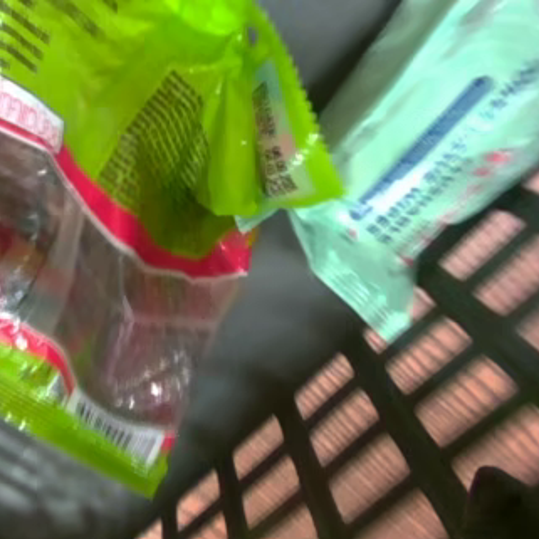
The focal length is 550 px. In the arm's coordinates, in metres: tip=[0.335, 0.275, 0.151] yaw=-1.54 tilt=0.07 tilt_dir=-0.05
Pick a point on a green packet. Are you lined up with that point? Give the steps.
Green packet: pixel (472, 83)
Spot straight below the gripper: (197, 306)
Gap right in the picture ≈ 0.074 m
Gap up in the picture ≈ 0.069 m
Picture right, in the arm's axes = (cos(yaw), sin(yaw)) = (cos(-1.54), sin(-1.54)) = (0.031, -1.000)
Picture up, in the arm's axes = (-sin(yaw), cos(yaw)) = (1.000, 0.031)
Move = gap right × picture right + gap up × picture up = 0.074 × (0.031, -1.000) + 0.069 × (1.000, 0.031) = (0.071, -0.072) m
Goal = tip + move = (0.335, 0.275) + (0.071, -0.072) = (0.406, 0.203) m
Distance to move = √(0.071² + (-0.072)²) = 0.101 m
Lined up (within 0.02 m)? 0.101 ≥ 0.02, so no
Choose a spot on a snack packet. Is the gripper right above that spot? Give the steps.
Snack packet: pixel (106, 109)
Spot straight below the gripper: (197, 306)
Gap right in the picture ≈ -0.025 m
Gap up in the picture ≈ 0.061 m
Picture right, in the arm's axes = (cos(yaw), sin(yaw)) = (cos(-1.54), sin(-1.54)) = (0.031, -1.000)
Picture up, in the arm's axes = (-sin(yaw), cos(yaw)) = (1.000, 0.031)
Move = gap right × picture right + gap up × picture up = -0.025 × (0.031, -1.000) + 0.061 × (1.000, 0.031) = (0.060, 0.027) m
Goal = tip + move = (0.335, 0.275) + (0.060, 0.027) = (0.395, 0.302) m
Distance to move = √(0.060² + 0.027²) = 0.066 m
Lined up (within 0.02 m)? 0.066 ≥ 0.02, so no
